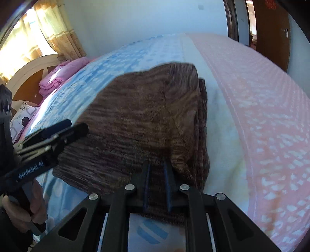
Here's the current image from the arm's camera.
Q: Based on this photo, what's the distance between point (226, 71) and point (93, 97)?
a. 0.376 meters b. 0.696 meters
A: a
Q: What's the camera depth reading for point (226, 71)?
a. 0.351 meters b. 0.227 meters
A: b
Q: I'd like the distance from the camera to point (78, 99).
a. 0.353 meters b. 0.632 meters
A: a
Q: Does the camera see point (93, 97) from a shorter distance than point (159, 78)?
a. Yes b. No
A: b
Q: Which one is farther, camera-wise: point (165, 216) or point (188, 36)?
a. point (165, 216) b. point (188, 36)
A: b
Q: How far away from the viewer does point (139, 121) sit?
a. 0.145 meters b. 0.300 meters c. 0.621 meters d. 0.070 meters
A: a
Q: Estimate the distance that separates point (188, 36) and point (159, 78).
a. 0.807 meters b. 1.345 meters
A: a
